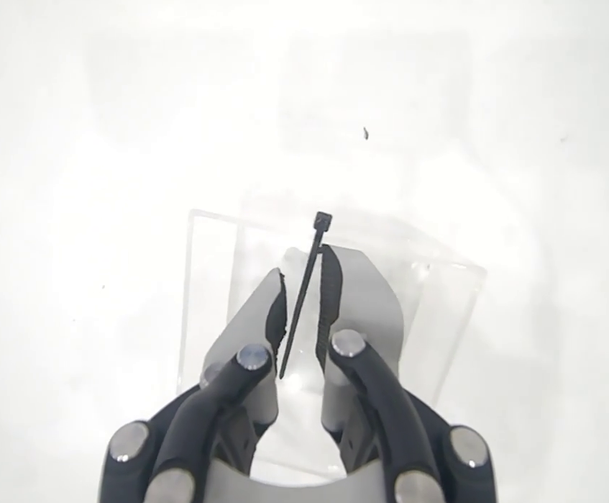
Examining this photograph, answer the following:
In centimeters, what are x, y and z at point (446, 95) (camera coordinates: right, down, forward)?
(5.3, -5.7, 11.9)

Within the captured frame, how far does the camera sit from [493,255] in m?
0.13

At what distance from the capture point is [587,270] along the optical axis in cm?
12.3

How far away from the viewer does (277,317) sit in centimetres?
10.5

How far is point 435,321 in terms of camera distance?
0.14m

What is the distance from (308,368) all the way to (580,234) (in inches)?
5.15

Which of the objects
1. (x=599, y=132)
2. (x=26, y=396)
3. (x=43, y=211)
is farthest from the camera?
(x=26, y=396)

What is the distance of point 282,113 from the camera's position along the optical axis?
131 mm

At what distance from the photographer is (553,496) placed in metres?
0.15

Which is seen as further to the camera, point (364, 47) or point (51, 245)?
point (51, 245)

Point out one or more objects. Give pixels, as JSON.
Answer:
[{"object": "clear plastic block", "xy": [443, 324]}, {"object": "thin black zip tie", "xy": [302, 301]}]

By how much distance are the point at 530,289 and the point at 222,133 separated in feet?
0.47

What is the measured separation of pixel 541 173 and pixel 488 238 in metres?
0.03

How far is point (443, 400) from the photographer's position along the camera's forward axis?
5.82 inches

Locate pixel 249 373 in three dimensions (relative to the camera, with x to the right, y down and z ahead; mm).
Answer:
(-14, 32, 81)

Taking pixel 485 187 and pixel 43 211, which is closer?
pixel 485 187

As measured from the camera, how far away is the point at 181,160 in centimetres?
14.4

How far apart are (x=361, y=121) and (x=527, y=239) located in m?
0.08
